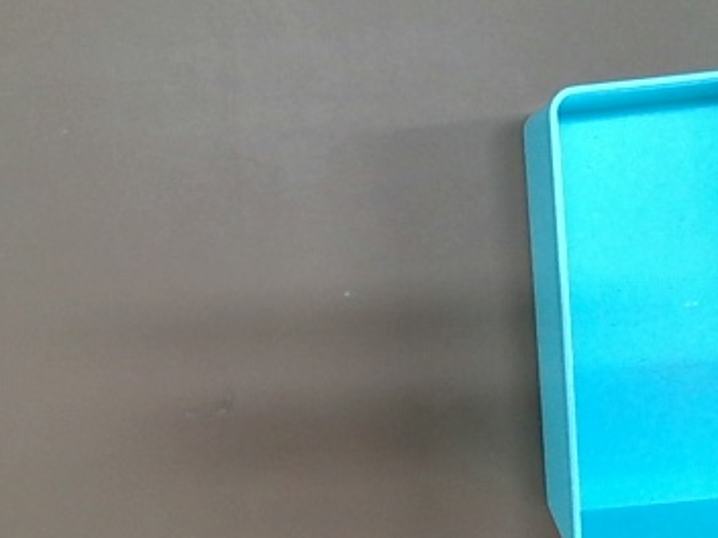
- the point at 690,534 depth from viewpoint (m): 0.570
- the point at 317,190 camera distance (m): 0.573
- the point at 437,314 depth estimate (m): 0.589
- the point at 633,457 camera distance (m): 0.610
